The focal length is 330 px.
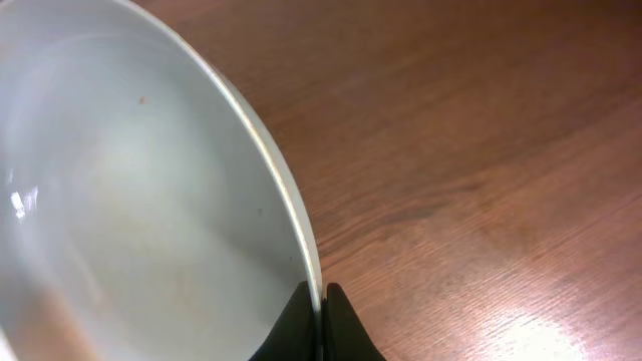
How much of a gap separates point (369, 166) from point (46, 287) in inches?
9.13

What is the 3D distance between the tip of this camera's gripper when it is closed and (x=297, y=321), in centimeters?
2.7

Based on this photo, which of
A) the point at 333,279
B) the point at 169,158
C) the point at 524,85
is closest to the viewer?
the point at 169,158

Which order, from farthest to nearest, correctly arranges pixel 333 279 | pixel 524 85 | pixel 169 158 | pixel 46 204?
pixel 524 85
pixel 333 279
pixel 46 204
pixel 169 158

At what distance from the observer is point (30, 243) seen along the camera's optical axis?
0.166 meters

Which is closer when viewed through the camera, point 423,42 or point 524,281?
point 524,281

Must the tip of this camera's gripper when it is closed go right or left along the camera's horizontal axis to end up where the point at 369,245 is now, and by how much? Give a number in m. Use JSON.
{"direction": "right", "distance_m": 0.043}

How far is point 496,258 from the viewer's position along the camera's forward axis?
271 millimetres

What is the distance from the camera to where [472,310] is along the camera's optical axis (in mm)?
258

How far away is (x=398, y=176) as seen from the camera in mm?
286

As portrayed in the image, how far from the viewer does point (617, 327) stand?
0.261 meters

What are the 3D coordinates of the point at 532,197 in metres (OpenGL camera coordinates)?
(0.191, -0.016, -0.288)

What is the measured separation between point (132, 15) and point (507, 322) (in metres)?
0.310

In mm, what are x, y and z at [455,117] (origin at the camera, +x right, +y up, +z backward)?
(130, 58, -306)

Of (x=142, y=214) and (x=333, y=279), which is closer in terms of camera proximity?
(x=142, y=214)

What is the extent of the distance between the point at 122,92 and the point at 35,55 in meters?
0.038

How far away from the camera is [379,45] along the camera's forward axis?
32.4 cm

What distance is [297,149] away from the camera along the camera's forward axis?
289mm

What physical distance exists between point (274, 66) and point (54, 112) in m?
0.199

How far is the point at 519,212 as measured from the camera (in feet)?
0.930

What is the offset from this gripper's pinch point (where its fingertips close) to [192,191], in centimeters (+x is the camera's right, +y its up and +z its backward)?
(-5.2, 3.0, -4.0)

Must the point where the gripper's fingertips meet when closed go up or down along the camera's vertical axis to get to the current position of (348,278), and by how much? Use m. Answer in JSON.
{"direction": "down", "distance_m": 0.044}

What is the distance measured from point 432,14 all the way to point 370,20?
0.221 feet

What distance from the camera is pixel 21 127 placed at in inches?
5.87

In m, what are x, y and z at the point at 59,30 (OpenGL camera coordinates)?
(-0.098, 0.057, -0.123)

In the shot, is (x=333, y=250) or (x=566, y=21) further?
(x=566, y=21)

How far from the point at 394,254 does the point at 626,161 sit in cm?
24.3
